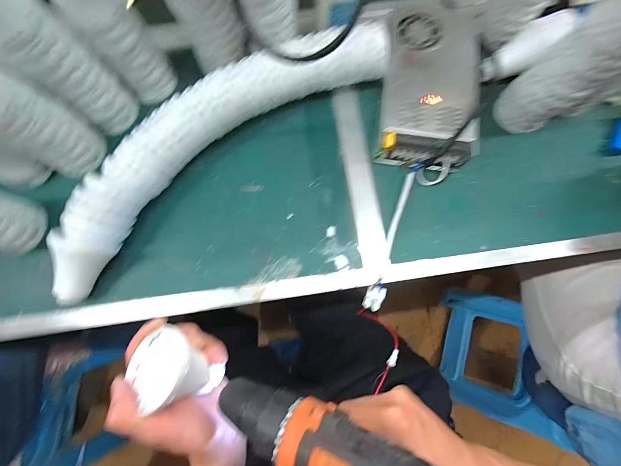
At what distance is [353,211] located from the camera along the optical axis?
37.2 cm

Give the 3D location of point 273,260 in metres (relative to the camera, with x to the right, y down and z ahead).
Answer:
(-0.047, 0.035, 0.358)

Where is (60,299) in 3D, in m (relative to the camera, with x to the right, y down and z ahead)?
(-0.289, 0.077, 0.327)

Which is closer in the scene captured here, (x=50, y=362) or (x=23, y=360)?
(x=23, y=360)

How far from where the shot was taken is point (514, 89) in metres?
0.372

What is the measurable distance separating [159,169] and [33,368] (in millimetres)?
480

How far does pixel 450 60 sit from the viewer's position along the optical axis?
0.372m

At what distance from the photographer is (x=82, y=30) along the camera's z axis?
30.3 cm

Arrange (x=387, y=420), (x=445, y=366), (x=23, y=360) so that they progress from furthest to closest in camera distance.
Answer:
(x=445, y=366) → (x=23, y=360) → (x=387, y=420)

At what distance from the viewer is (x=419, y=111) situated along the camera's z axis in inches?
13.69

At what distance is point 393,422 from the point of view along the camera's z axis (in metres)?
0.224

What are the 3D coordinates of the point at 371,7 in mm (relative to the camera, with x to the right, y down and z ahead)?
(91, -335, 421)

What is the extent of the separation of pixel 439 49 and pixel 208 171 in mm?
347

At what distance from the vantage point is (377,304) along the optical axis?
35.4 cm

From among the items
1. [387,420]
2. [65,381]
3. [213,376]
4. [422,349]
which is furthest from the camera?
[422,349]

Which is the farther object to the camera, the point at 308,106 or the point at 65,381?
the point at 65,381

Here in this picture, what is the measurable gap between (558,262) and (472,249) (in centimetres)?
33.2

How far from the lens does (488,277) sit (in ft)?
3.278

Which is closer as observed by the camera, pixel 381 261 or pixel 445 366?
pixel 381 261

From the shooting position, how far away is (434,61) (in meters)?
0.372

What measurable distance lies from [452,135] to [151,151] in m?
0.354

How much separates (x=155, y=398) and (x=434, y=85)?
46.6 cm

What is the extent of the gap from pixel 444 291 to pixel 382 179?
2.850ft
